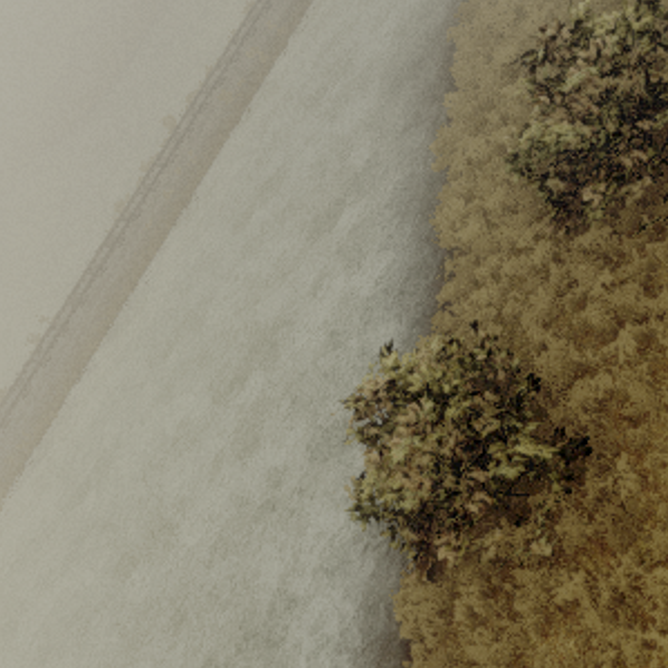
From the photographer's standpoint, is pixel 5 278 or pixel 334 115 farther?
pixel 5 278

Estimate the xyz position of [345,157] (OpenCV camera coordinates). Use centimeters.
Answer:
(26, -517, 2033)

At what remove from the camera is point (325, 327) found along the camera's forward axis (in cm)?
1681

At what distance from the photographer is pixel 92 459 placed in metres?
22.9

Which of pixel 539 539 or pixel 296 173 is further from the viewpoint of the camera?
pixel 296 173

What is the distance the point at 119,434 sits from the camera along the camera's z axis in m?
22.3

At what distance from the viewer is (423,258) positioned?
15.2m

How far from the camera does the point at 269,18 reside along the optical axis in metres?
30.9

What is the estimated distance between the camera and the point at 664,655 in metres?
8.24

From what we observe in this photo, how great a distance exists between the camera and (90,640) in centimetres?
1762

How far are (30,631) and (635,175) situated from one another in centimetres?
1912

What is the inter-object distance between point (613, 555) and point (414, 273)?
288 inches

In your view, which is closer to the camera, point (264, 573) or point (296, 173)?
point (264, 573)

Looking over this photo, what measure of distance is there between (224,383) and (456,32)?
11.0 meters

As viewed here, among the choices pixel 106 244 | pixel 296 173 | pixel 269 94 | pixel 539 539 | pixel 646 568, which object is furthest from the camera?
pixel 106 244

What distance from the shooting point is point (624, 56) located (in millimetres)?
9051

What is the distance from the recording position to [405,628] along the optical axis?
10.4 metres

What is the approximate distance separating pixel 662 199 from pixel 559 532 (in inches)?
204

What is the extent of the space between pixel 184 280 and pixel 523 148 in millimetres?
16094

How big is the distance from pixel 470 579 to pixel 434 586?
64 centimetres

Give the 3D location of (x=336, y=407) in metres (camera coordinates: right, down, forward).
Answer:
(-0.01, 1.46, 15.05)

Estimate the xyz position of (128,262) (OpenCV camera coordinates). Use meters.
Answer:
(-8.30, -2.95, 28.00)

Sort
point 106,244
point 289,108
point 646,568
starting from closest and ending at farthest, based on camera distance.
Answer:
point 646,568 < point 289,108 < point 106,244
